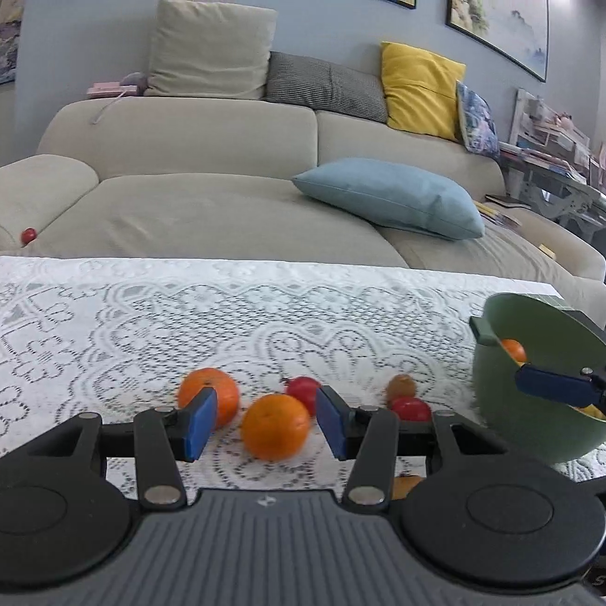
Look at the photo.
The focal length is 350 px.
If the blue cushion @ (389, 194) and the large orange @ (275, 426) were each laid flat in a case, which would need the shorter case, the large orange @ (275, 426) or the blue cushion @ (389, 194)? Answer: the large orange
Which of the large orange @ (275, 426) or the blue cushion @ (389, 194) would be the wrong answer to 'which is bigger in real life?' Answer: the large orange
